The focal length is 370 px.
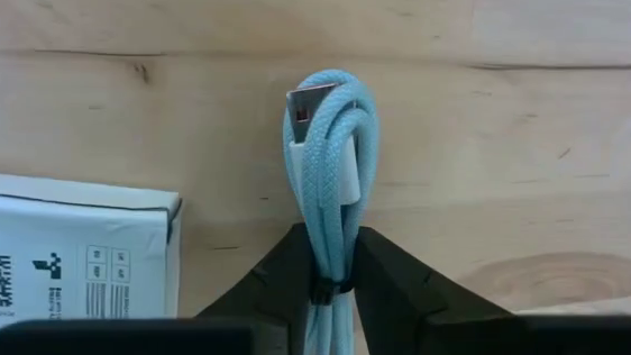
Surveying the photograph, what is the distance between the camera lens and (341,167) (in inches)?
3.44

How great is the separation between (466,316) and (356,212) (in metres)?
0.04

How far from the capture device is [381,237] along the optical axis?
0.10m

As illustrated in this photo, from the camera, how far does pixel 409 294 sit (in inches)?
2.62

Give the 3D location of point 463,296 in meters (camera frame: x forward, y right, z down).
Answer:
(0.066, 0.027, 0.021)

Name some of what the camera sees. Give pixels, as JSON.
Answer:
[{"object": "white packet", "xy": [52, 257]}, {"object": "coiled light-blue cable", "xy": [327, 196]}]

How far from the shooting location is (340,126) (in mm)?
86

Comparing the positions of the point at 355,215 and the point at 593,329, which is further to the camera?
the point at 355,215

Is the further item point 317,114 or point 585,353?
point 317,114

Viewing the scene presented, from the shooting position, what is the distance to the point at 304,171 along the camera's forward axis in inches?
3.39

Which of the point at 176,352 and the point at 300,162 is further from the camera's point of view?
the point at 300,162

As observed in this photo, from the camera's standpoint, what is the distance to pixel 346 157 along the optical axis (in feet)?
0.29

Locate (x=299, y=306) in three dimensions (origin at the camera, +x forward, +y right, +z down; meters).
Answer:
(0.065, -0.003, 0.023)

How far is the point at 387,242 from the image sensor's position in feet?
0.30

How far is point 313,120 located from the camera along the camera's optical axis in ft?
0.28

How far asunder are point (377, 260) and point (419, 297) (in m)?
0.02

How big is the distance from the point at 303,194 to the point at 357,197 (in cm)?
1.4
